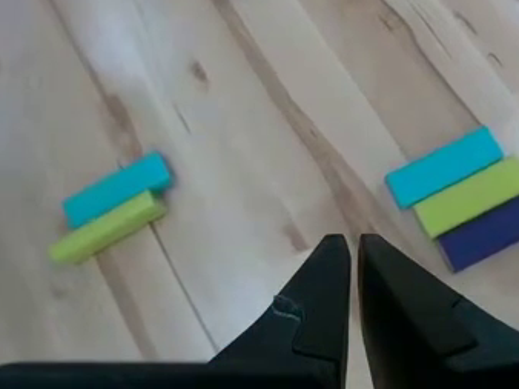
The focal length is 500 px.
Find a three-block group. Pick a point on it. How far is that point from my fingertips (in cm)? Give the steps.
Where the fingertips would meet: pixel (362, 258), depth ≈ 10.9 cm
Three-block group: pixel (470, 199), depth ≈ 32.1 cm
Forward = object depth - fingertip depth = 32.1 - 10.9 = 21.2 cm
Right of the fingertips ≈ 9.0 cm
Down from the fingertips ≈ -0.2 cm
Straight-line distance = sqrt(forward^2 + right^2 + down^2) = sqrt(21.2^2 + 9.0^2 + (-0.2)^2) = 23.0 cm
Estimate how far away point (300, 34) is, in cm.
37.4
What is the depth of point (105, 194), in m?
0.34
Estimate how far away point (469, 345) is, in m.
0.06
